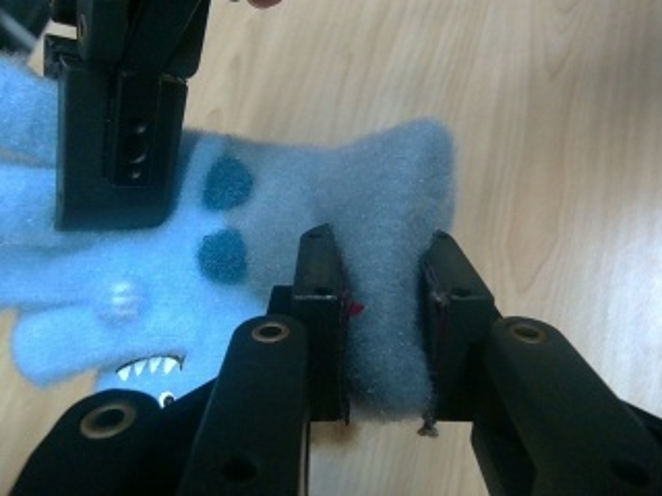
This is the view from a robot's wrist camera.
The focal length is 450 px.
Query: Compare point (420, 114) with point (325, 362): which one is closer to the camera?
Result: Point (325, 362).
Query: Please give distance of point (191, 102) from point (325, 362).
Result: 0.320 m.
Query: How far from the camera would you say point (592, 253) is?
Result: 0.211 m.
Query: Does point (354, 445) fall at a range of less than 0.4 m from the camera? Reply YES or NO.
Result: YES.
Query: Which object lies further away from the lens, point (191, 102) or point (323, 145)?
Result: Point (191, 102).
